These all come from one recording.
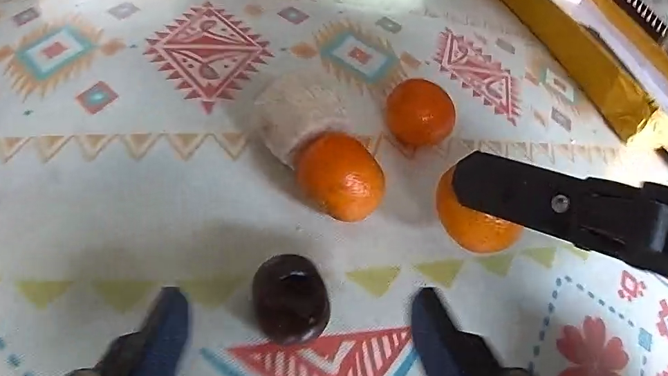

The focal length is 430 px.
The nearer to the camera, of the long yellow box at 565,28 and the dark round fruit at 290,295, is the dark round fruit.
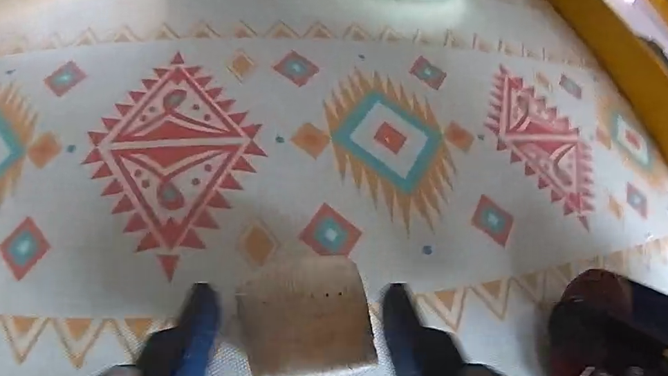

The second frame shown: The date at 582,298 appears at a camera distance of 5 inches.
